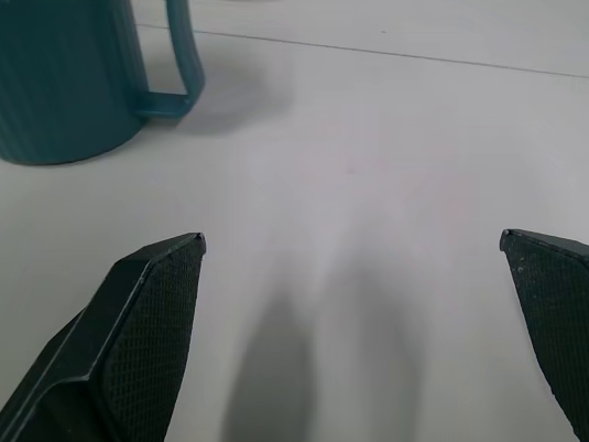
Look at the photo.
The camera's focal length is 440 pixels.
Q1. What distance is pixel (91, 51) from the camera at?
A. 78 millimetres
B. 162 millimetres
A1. B

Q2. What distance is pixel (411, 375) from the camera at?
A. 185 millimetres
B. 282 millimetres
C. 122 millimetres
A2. C

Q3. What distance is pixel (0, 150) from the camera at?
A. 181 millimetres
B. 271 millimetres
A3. A

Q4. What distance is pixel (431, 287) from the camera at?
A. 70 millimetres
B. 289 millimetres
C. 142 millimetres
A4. C

